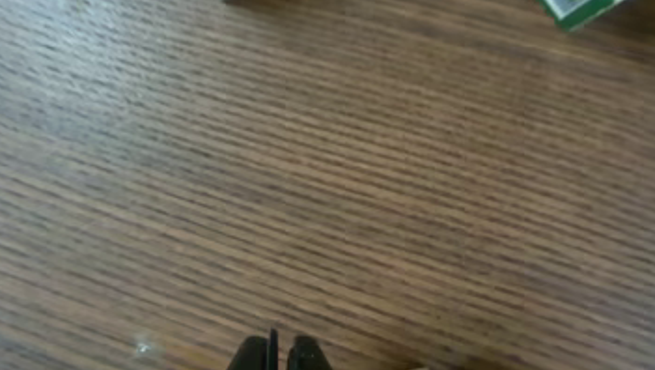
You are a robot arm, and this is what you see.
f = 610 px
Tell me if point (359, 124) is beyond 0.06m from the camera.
Yes

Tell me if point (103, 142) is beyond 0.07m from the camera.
Yes

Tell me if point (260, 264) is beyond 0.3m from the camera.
No

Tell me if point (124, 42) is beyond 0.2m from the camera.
No

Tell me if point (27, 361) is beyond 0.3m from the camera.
No

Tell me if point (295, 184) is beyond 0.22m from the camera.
No

